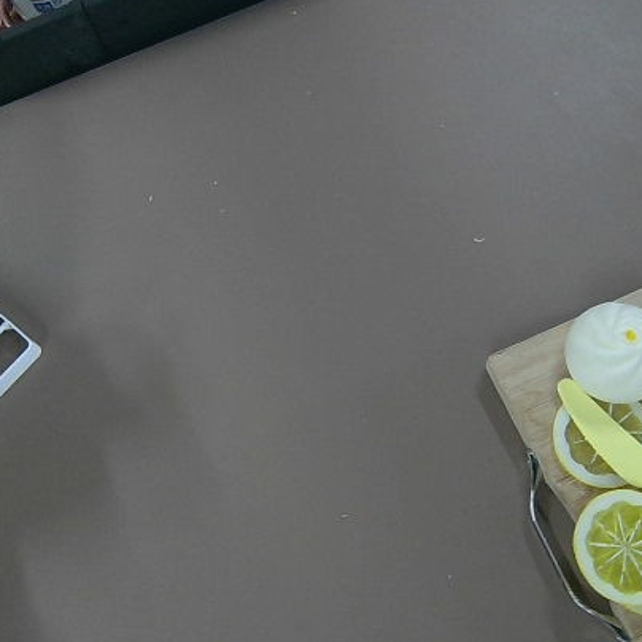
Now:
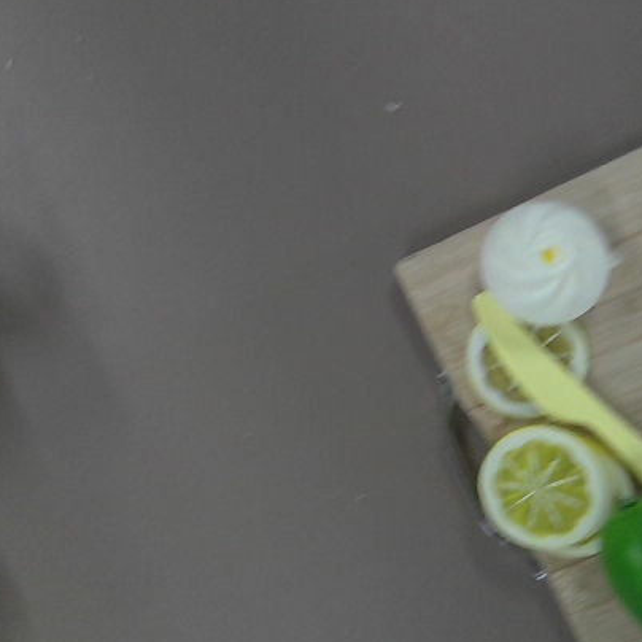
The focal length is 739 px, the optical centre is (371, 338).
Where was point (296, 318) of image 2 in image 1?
[241, 536]
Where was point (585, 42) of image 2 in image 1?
[471, 312]
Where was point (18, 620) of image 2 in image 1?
out of view
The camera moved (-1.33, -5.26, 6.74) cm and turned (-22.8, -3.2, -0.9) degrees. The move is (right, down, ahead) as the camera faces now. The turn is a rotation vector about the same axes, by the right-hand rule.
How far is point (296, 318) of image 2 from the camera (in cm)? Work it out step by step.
Match in image 1: (241, 536)
Lens distortion: small
Corrected for the turn = (241, 536) rotated by (22.8, 3.2, 0.9) degrees = (286, 235)
Parallax in y = 235 - 318 = -83 px
Pixels from centre = 235 - 338 = -103 px
Depth = (focal length * move down - pixels from centre * move ahead) / parallax = (739 * (-5.26) - (-103) * 6.74) / (-83) = (-3887.14 - (-694.22)) / (-83) = -3192.92 / (-83) = 38.5 cm
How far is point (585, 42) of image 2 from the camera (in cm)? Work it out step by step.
Match in image 1: (471, 312)
Lens distortion: small
Corrected for the turn = (471, 312) rotated by (22.8, 3.2, 0.9) degrees = (529, -3)
Parallax in x = 529 - 585 = -56 px
Pixels from centre = 529 - 371 = 158 px
Depth = (focal length * move right - pixels from centre * move ahead) / parallax = (739 * (-1.33) - 158 * 6.74) / (-56) = (-982.87 - 1064.92) / (-56) = -2047.79 / (-56) = 36.6 cm
